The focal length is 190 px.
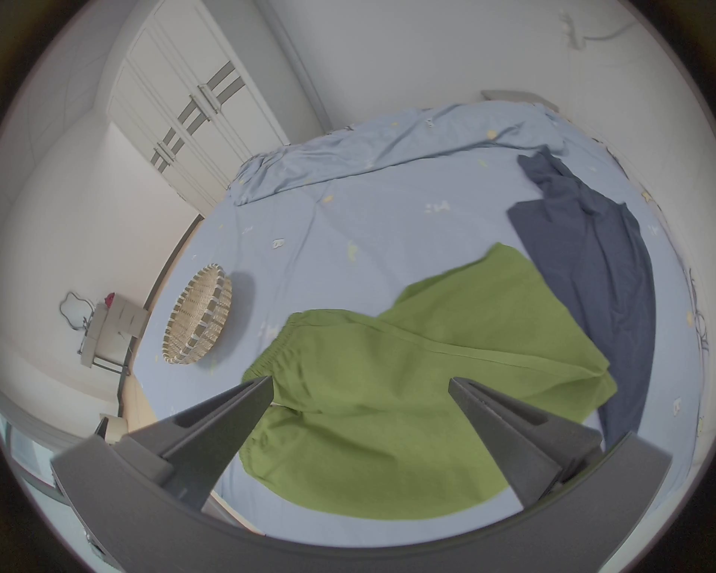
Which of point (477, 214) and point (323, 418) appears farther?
point (477, 214)

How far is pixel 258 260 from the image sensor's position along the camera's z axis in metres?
0.494

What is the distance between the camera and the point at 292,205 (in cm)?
58.1

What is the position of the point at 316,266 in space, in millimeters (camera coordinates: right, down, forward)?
(-88, -44, 402)

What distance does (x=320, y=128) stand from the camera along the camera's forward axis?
123.4 centimetres

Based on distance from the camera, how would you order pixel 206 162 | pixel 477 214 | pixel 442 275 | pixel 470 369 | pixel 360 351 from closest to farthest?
pixel 470 369
pixel 360 351
pixel 442 275
pixel 477 214
pixel 206 162

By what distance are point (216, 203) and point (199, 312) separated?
1723 mm

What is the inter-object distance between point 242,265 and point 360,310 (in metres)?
0.409

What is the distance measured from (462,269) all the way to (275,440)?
1.159 feet

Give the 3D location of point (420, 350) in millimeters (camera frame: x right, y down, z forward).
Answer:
(76, 77, 224)

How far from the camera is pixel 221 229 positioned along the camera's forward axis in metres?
0.749

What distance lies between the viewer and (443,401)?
0.573 feet

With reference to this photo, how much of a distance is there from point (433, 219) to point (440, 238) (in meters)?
0.053

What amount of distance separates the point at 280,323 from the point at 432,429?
31.0 cm

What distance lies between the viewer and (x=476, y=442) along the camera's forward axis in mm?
167

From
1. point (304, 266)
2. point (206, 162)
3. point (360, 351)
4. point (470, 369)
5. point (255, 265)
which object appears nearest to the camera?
point (470, 369)

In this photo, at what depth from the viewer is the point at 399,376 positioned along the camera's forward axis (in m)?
0.203

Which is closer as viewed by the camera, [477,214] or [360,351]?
[360,351]

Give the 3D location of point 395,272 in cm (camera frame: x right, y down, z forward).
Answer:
(6.5, -2.5, 33.0)

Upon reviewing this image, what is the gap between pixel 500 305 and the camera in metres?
0.232

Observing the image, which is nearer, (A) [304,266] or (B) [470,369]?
(B) [470,369]

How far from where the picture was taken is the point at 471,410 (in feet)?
0.225

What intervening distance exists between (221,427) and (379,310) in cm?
27.0
